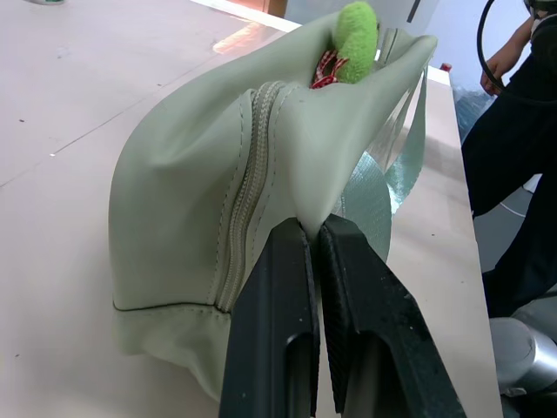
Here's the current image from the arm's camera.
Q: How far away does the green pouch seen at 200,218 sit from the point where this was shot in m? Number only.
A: 0.116
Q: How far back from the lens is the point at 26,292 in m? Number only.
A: 0.198
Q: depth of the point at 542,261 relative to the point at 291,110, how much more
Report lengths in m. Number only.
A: 0.751
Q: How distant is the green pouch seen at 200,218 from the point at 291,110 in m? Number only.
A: 0.047
